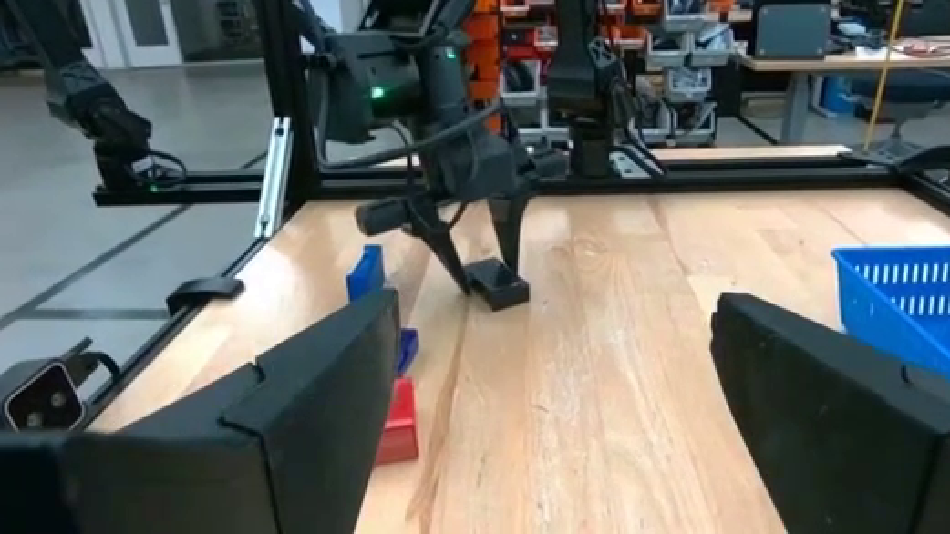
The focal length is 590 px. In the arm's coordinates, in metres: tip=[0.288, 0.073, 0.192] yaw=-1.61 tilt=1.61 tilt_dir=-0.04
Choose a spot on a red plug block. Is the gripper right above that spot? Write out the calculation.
Red plug block: at (402, 443)
Going straight down, the gripper lands: below the image
Error right in the image ≈ -0.077 m
Error up in the image ≈ 0.177 m
Image right, in the arm's axes = (cos(yaw), sin(yaw)) = (cos(-1.61), sin(-1.61)) = (-0.039, -0.999)
Image up, in the arm's axes = (-sin(yaw), cos(yaw)) = (0.999, -0.039)
Move = error right · image right + error up · image up = -0.077 · (-0.039, -0.999) + 0.177 · (0.999, -0.039) = (0.180, 0.070) m
New position = tip + move = (0.288, 0.073) + (0.180, 0.070) = (0.468, 0.143) m
Distance to move = √(0.180² + 0.070²) = 0.193 m
Lined up (within 0.02 m)? 0.193 ≥ 0.02, so no
